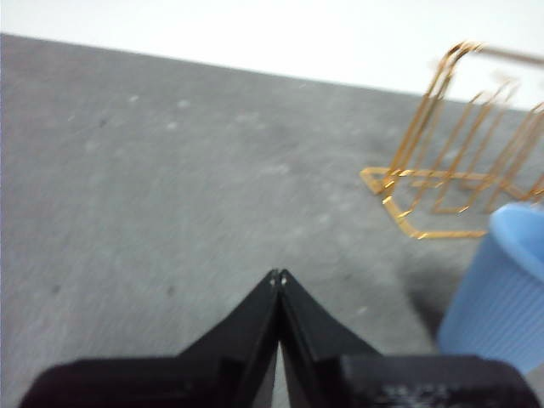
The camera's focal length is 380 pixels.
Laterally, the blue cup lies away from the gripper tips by 0.132 m to the right.
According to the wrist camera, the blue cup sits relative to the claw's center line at 0.078 m down.
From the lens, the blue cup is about 0.236 m away.
